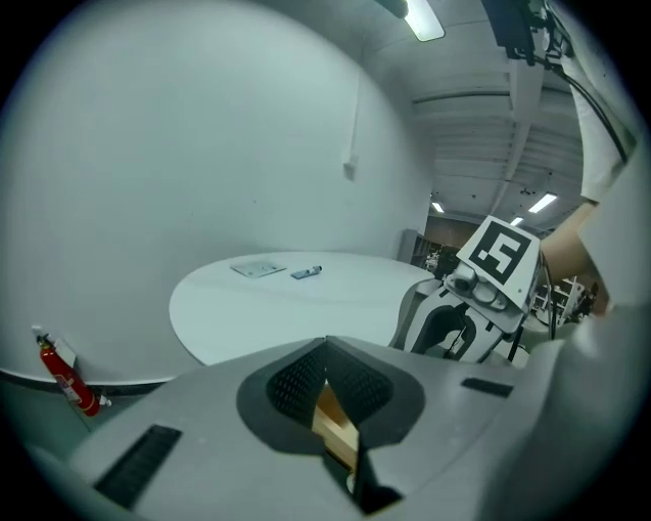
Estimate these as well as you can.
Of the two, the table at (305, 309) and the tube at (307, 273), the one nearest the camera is the table.
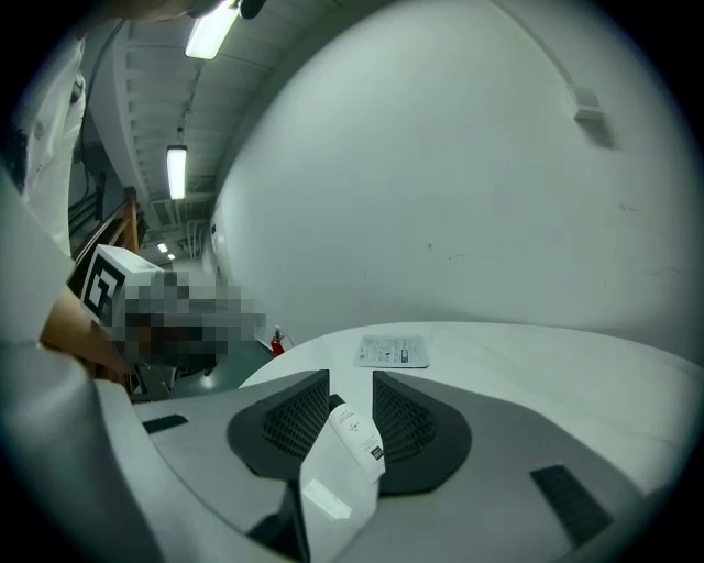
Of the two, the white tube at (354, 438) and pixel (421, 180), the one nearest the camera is the white tube at (354, 438).
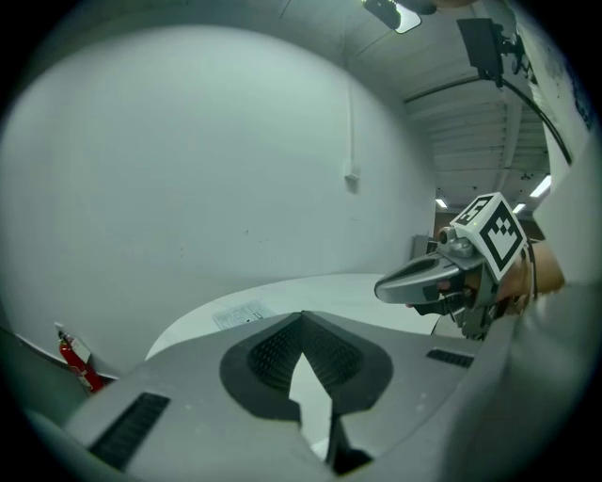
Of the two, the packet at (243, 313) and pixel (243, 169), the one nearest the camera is the packet at (243, 313).
